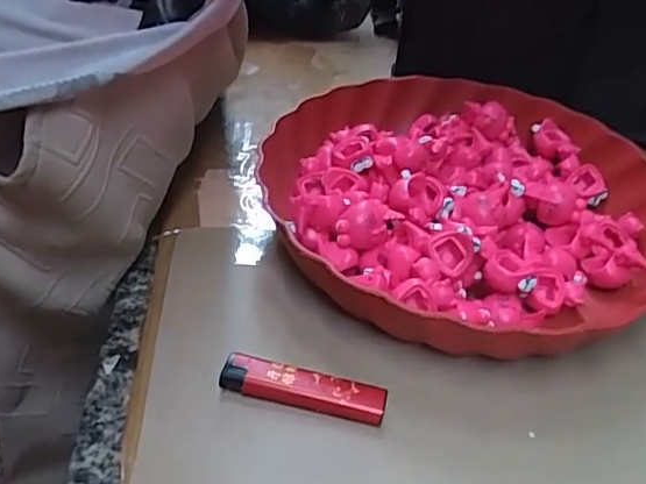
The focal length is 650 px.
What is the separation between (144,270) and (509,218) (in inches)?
8.56

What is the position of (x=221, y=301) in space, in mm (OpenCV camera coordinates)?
(-54, 32, 353)

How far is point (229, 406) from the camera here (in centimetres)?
30.1

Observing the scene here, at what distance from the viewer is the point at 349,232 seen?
13.71 inches

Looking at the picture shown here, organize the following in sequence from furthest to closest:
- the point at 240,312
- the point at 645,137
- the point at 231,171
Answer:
the point at 645,137 > the point at 231,171 > the point at 240,312

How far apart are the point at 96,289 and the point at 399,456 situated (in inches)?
7.21

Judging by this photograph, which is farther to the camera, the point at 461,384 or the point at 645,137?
the point at 645,137

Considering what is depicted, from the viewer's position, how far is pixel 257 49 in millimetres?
632

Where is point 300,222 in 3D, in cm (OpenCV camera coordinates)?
(-1.2, -1.1, 36.4)

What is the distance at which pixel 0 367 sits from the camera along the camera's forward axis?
34.5 centimetres

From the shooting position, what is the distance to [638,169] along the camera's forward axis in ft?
1.40

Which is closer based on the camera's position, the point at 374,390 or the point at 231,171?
the point at 374,390

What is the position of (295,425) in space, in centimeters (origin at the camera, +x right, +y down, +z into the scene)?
(-1.2, 8.2, 29.4)

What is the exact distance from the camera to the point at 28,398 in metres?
0.38

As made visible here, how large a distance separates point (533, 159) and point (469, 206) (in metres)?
0.10

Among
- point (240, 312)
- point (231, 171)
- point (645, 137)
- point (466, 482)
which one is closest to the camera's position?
point (466, 482)

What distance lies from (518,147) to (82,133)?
309 mm

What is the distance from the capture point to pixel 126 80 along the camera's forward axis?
29.0 centimetres

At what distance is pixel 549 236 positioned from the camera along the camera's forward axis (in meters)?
0.40

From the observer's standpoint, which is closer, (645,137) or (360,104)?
(360,104)

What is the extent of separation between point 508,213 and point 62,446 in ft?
1.05

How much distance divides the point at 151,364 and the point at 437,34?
1.314ft

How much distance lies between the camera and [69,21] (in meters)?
0.27
